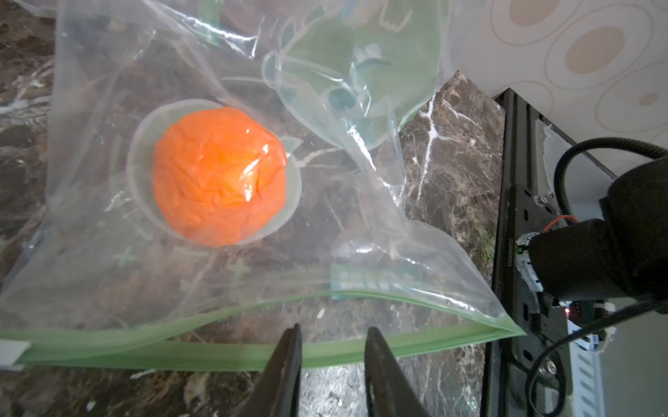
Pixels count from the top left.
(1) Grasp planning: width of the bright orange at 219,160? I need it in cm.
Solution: Around 7 centimeters.
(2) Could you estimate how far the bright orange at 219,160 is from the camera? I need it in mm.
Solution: Around 111 millimeters.
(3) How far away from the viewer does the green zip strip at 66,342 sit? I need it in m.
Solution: Around 0.11 meters.
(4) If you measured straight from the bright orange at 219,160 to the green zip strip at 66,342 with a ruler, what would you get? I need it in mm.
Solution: Around 104 millimeters.
